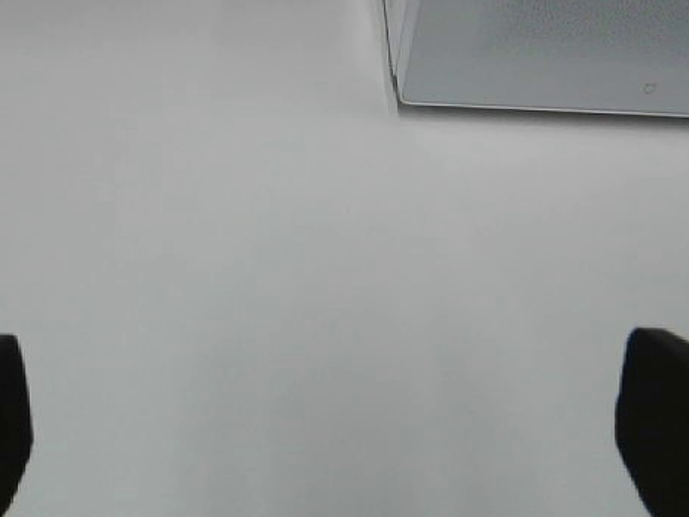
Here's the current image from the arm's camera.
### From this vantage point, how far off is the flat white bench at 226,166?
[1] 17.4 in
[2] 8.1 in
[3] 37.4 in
[1]

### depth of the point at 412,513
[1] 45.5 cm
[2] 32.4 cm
[2]

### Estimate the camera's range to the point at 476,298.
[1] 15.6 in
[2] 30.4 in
[1]

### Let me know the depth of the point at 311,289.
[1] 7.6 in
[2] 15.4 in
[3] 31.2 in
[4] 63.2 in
[2]

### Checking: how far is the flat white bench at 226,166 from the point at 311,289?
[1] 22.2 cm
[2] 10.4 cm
[2]

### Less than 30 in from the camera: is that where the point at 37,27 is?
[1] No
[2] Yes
[2]

